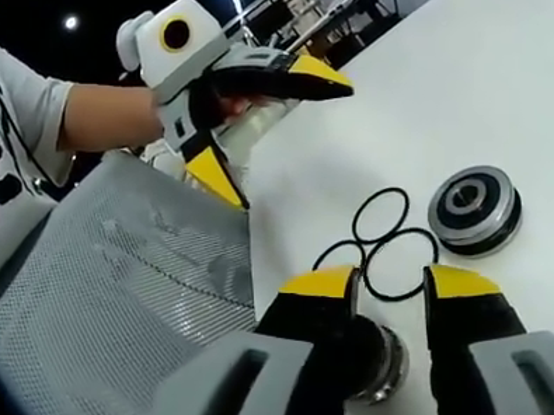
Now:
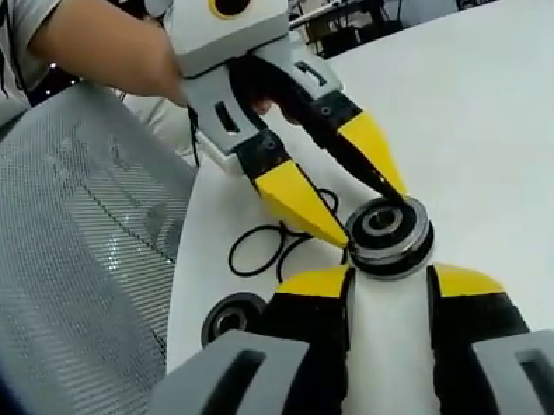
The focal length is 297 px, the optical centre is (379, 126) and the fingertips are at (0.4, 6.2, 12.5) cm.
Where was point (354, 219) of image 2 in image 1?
[436, 202]
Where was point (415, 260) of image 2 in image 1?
[506, 232]
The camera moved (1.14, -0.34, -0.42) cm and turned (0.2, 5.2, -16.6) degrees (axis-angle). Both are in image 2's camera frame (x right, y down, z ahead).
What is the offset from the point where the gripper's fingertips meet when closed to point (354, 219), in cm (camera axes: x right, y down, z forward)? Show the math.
In image 1: (436, 202)
Lens distortion: too large to triangulate
Estimated depth ≈ 14.2 cm
Right of the camera ≈ -1.2 cm
Down from the camera ≈ 4.6 cm
Offset = (right, down, depth) − fingertips = (-1.2, 4.6, 14.2) − (0.4, 6.2, 12.5) = (-1.6, -1.6, 1.7) cm
Would closing now pinch that exact spot? no
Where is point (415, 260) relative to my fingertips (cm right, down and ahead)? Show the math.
In image 1: (506, 232)
Lens distortion: too large to triangulate
Estimated depth ≈ 12.3 cm
Right of the camera ≈ 1.6 cm
Down from the camera ≈ 6.0 cm
Offset = (right, down, depth) − fingertips = (1.6, 6.0, 12.3) − (0.4, 6.2, 12.5) = (1.2, -0.2, -0.2) cm
Would closing now pinch that exact spot? yes
